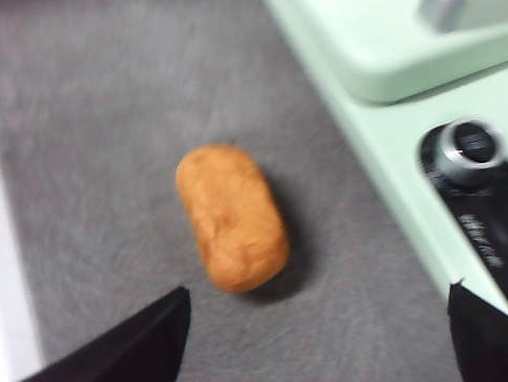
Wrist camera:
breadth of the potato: 1.8 inches
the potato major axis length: 3.5 inches
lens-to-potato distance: 10.4 inches
